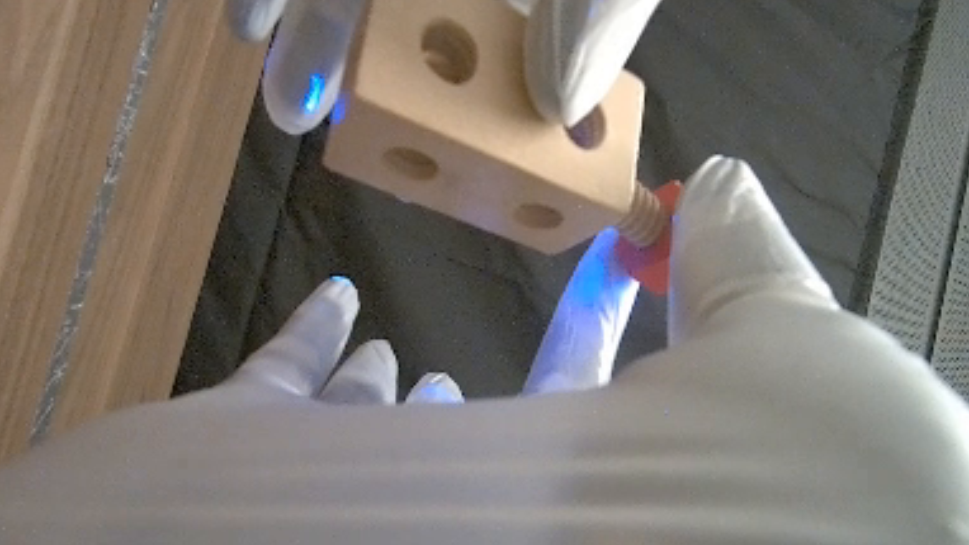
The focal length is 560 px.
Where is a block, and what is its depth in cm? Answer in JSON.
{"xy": [485, 107], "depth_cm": 11.6}
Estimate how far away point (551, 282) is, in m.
0.65
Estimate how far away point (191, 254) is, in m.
0.48
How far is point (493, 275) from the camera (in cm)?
63.5
